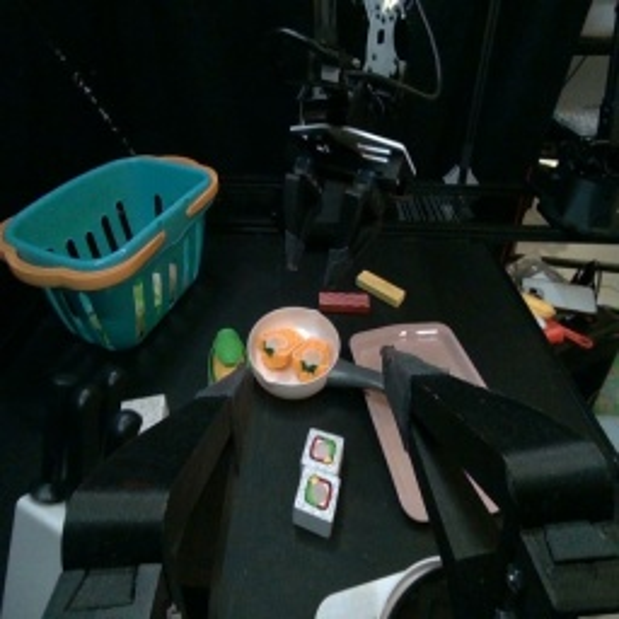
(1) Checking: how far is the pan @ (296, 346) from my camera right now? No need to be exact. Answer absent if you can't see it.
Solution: 50 cm
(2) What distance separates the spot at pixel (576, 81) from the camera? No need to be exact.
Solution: 94 cm
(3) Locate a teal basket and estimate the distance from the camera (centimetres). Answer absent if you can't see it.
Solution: (97, 233), 59 cm
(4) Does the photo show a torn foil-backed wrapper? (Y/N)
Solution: N
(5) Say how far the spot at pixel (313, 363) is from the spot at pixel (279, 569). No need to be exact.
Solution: 18 cm
